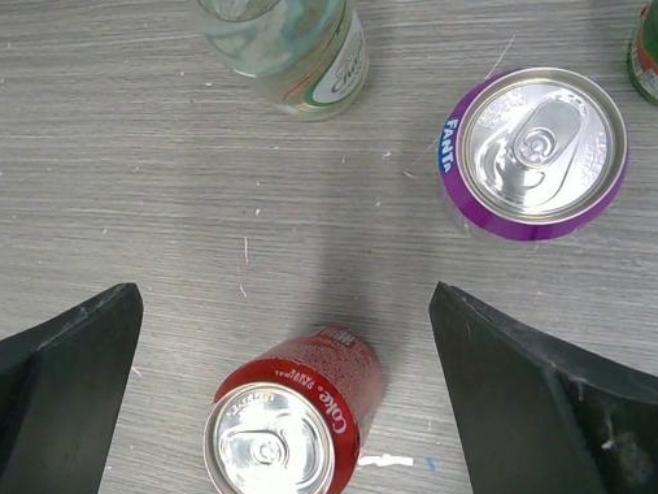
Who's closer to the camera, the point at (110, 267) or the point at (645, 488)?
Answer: The point at (645, 488).
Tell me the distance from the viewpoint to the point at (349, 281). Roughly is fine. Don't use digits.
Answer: Three hundred six millimetres.
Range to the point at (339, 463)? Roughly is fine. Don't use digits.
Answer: One hundred ninety-four millimetres.
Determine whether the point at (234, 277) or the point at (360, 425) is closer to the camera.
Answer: The point at (360, 425).
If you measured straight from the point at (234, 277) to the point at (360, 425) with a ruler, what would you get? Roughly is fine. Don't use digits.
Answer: One hundred forty-two millimetres.
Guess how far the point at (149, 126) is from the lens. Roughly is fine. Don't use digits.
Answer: Three hundred thirty-five millimetres.
